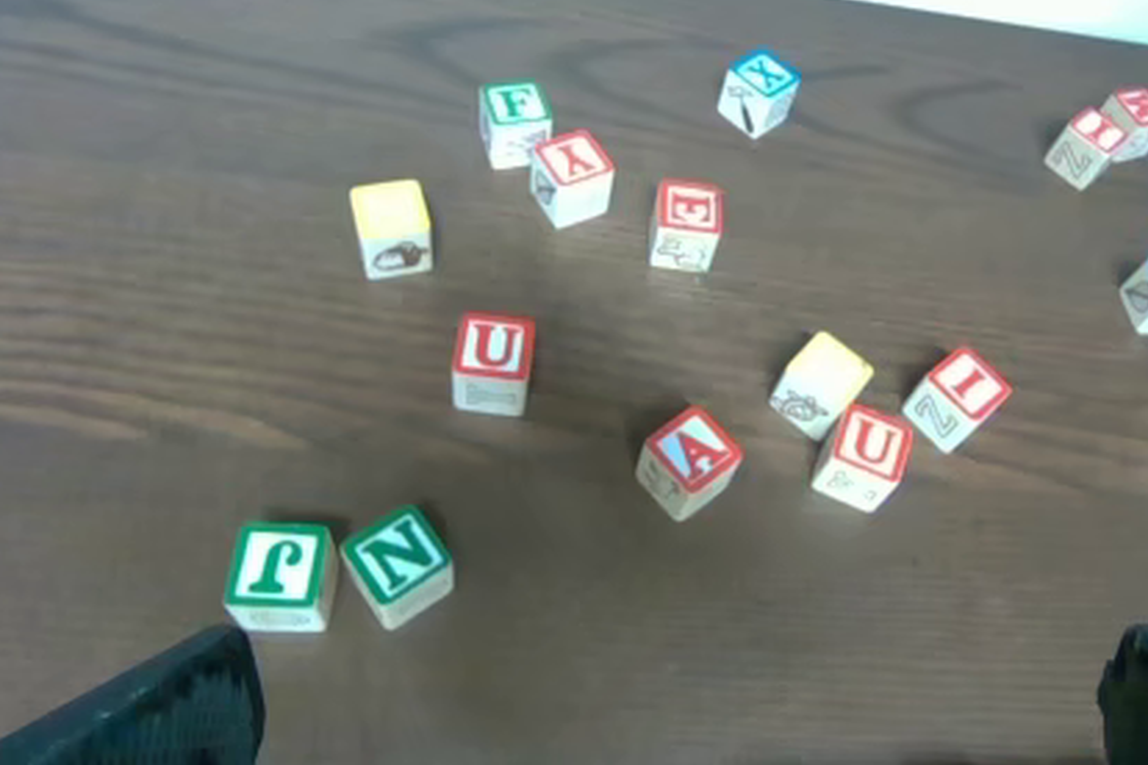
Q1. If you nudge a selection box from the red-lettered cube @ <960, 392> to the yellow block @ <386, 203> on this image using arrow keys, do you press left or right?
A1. Left

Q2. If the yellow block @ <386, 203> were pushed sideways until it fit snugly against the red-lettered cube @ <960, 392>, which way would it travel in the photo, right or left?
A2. Right

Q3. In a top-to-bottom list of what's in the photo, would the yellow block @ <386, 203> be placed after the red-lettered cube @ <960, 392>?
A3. No

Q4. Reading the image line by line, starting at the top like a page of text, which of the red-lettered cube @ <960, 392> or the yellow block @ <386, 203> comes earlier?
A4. The yellow block

